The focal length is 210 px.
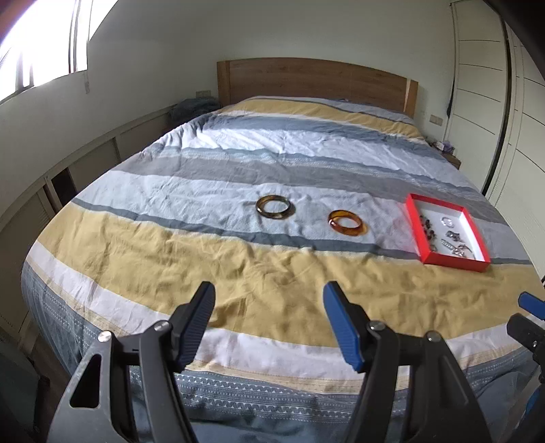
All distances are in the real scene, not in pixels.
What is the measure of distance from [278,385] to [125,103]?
1785 mm

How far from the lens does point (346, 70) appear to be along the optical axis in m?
1.331

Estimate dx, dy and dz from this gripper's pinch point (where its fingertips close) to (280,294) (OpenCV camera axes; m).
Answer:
(0.015, 0.057, 0.156)

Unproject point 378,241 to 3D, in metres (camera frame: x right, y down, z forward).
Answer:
(0.214, 0.023, 0.372)

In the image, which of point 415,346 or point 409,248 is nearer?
point 415,346

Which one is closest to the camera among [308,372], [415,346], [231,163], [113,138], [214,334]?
[415,346]

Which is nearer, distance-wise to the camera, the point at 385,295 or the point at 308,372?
the point at 308,372

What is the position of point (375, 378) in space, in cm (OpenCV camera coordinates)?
(3.5, 4.9, 4.9)

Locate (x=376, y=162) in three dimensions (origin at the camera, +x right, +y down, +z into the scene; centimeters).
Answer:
(40.6, -25.4, 69.4)

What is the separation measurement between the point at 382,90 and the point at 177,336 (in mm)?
2094

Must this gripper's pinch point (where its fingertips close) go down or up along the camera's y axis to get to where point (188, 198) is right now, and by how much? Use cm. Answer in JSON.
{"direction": "up", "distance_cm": 10.8}

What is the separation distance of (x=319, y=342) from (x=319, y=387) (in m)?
0.060

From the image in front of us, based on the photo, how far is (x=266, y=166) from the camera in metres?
0.613

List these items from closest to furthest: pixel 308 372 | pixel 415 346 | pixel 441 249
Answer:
pixel 415 346 < pixel 308 372 < pixel 441 249

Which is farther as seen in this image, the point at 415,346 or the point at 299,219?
the point at 299,219

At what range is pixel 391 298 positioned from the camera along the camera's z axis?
269 mm

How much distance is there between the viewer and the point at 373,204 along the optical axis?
462 mm

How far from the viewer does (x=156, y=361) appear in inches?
2.14

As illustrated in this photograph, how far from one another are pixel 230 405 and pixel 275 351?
9.1cm

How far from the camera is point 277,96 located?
1.392 meters

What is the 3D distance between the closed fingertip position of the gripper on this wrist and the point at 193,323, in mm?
59

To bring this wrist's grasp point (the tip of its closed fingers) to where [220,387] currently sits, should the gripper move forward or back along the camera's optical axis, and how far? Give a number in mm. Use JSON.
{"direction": "forward", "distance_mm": 43}

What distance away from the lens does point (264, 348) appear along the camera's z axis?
231 mm

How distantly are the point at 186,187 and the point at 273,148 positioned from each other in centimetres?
38.9

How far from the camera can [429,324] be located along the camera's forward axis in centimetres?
22.9

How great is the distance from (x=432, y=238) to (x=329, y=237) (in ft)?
0.873

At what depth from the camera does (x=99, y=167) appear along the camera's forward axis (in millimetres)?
1044
